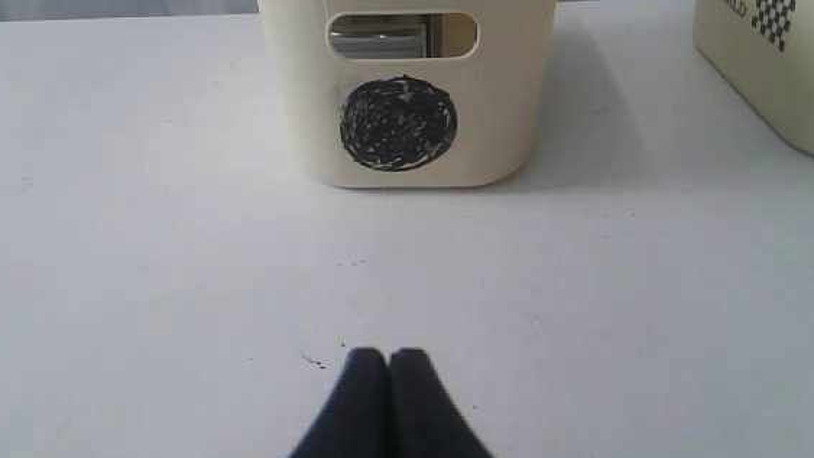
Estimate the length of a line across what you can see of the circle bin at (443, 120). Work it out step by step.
Actual size ≈ 15.6 cm
Edges: (268, 41), (550, 41)
Size in the image = 550 - 268 = 282 px
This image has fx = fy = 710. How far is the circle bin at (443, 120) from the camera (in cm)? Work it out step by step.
Distance = focal length × actual size / size in the image = 710 × 15.6 / 282 = 39.3 cm
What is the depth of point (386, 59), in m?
0.388
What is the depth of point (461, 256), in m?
0.390
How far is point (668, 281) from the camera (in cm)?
36.7
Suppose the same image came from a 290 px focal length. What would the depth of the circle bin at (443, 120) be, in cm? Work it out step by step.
Distance = focal length × actual size / size in the image = 290 × 15.6 / 282 = 16.0 cm
